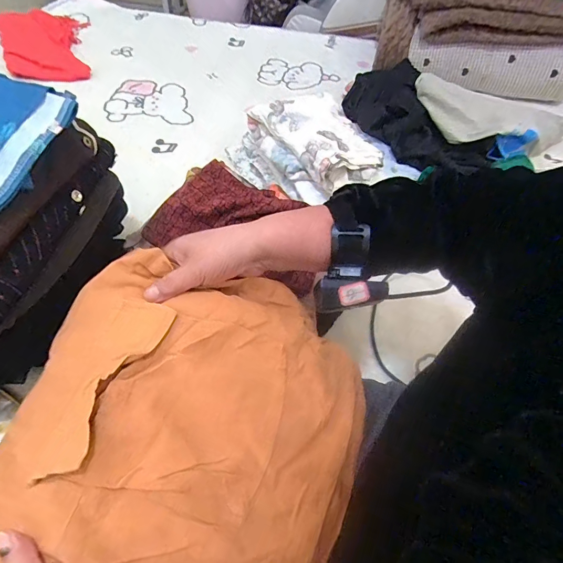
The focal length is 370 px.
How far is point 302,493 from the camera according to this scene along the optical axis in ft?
0.975

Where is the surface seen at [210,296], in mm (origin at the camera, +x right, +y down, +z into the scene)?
(-69, 15, 361)

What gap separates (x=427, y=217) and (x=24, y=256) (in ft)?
1.242

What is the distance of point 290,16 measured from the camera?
136.0 cm

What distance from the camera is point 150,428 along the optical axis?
0.276 meters

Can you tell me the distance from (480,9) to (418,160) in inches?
17.20

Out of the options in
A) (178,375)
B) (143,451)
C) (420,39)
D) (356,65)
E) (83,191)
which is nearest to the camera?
(143,451)

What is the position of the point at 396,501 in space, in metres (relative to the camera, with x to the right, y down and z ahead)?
(0.097, 0.185, 0.312)

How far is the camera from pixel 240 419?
0.998ft

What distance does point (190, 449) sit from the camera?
0.281m

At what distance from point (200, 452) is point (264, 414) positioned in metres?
0.059

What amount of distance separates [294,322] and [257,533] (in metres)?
0.182

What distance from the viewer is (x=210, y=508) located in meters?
0.272

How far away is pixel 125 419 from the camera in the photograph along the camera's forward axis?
0.273 m

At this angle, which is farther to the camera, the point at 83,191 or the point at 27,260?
the point at 83,191

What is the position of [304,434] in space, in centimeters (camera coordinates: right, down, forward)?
(2.0, 13.1, 31.7)

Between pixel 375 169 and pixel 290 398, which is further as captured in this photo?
pixel 375 169

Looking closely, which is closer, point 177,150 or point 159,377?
point 159,377

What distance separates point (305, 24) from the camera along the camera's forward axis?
4.540 feet

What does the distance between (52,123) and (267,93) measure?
2.373ft

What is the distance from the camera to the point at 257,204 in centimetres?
47.6

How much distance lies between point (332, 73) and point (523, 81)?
1.689 feet

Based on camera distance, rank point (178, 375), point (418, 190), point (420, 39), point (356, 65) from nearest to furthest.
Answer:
point (178, 375), point (418, 190), point (420, 39), point (356, 65)
